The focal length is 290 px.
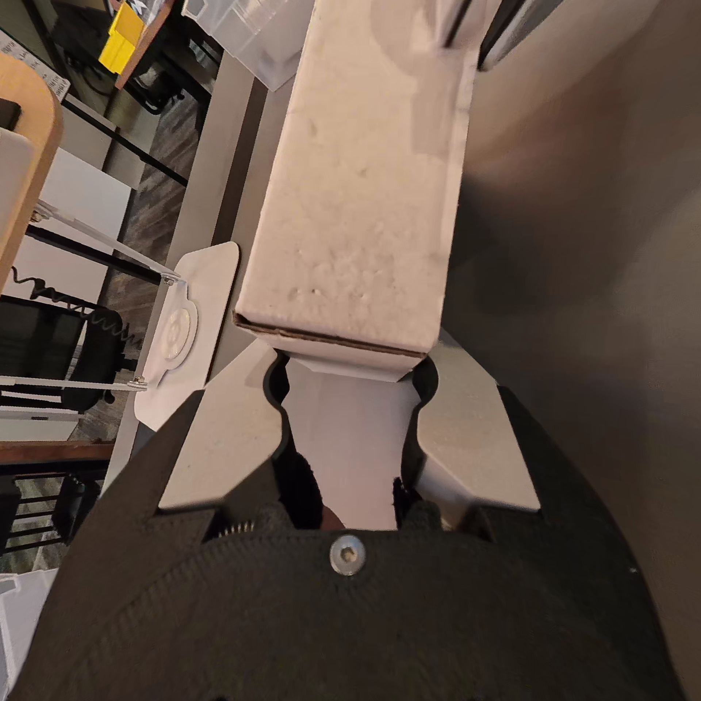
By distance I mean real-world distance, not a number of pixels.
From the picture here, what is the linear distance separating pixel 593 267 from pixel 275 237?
0.452 ft

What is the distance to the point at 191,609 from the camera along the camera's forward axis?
0.043m

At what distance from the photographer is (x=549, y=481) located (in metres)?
0.064

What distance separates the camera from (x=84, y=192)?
3472mm

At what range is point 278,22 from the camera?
290 millimetres

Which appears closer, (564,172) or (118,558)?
(118,558)

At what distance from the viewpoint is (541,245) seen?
0.473 ft

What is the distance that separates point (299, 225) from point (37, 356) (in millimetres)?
2160

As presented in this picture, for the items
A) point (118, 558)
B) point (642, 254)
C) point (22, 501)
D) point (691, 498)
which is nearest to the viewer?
point (118, 558)

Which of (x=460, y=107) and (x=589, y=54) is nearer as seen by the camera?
(x=460, y=107)

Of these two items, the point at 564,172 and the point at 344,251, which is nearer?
the point at 344,251

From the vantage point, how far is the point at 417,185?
0.252 ft

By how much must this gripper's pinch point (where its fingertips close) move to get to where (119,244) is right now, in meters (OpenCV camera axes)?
(-0.235, -0.092, 0.147)

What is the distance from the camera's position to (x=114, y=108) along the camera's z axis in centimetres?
487.8

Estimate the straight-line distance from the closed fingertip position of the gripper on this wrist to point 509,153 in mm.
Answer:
131

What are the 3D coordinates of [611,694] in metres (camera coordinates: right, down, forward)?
(0.032, 0.043, 0.036)

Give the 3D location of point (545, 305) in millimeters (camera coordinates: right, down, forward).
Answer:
(91, -21, 137)

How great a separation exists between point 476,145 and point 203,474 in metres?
0.218

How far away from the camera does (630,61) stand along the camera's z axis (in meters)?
0.139

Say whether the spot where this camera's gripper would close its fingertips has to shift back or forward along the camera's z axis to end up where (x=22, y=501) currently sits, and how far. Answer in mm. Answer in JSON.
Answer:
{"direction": "forward", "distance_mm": 1095}

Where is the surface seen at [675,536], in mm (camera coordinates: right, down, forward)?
(109, 62, 99)

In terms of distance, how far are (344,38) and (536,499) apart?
129mm

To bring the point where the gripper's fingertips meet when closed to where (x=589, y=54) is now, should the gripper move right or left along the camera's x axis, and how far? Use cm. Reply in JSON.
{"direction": "right", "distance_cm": 12.2}

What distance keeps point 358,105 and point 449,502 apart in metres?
0.104

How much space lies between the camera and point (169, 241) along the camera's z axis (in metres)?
2.744

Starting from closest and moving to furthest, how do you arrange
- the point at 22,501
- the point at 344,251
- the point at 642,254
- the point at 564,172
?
the point at 344,251 → the point at 642,254 → the point at 564,172 → the point at 22,501

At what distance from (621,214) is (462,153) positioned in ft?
0.333
